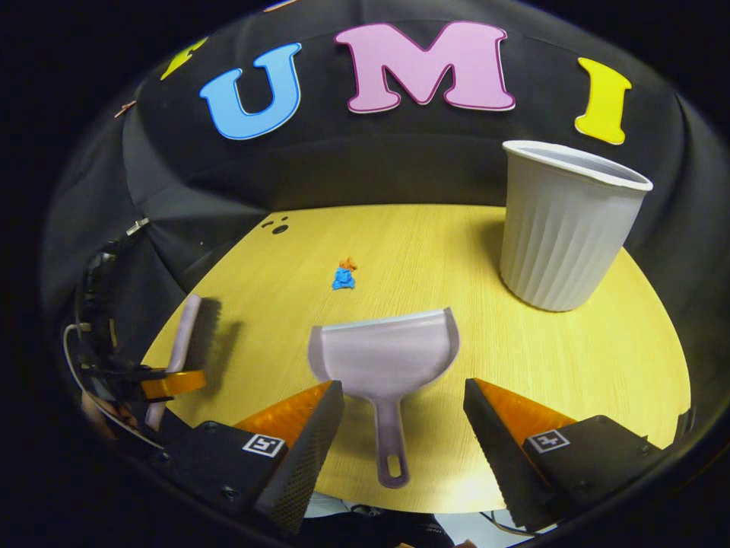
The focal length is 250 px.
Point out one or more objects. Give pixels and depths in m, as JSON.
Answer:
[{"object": "pale lilac plastic dustpan", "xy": [385, 358], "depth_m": 0.304}, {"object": "small crumpled blue scrap", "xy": [343, 281], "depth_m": 0.432}, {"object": "white ribbed plastic garbage bin", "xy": [563, 221], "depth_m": 0.203}]

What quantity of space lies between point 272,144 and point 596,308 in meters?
0.874

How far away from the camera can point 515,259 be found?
1.013 feet

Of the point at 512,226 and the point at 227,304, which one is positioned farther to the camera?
the point at 227,304

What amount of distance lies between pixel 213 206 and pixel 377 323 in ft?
2.471

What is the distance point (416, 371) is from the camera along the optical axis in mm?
280

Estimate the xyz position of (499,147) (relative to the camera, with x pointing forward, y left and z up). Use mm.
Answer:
(440, -307, 351)

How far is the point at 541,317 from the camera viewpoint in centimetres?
29.8

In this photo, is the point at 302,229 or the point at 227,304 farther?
the point at 302,229

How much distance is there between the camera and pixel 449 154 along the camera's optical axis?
50.0 cm

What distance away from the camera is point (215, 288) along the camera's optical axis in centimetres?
52.2

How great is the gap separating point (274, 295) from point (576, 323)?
546mm

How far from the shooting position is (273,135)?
0.536 metres

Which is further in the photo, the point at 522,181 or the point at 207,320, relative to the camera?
the point at 207,320

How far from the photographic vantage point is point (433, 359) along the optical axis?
0.287 metres

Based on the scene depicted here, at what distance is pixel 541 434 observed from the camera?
5.4 cm

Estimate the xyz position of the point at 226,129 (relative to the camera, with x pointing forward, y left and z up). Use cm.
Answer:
(51.5, 43.9, 48.6)

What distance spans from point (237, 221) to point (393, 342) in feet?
2.444
